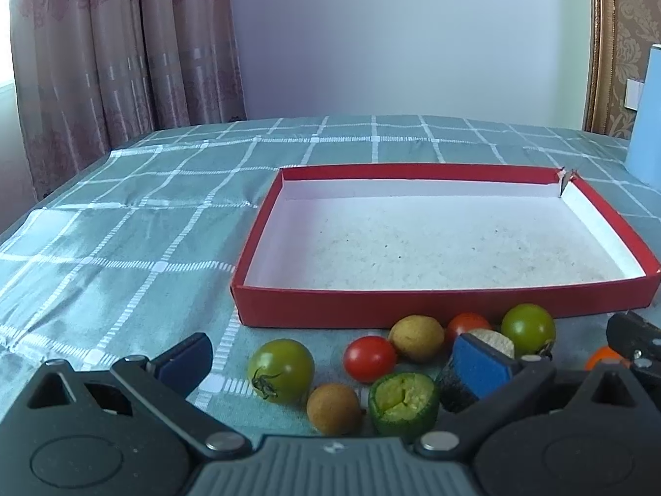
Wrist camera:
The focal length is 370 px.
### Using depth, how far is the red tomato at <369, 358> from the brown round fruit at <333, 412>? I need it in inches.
1.5

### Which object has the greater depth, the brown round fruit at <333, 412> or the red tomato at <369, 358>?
red tomato

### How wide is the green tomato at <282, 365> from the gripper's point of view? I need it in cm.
3.3

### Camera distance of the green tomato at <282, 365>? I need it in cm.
17.2

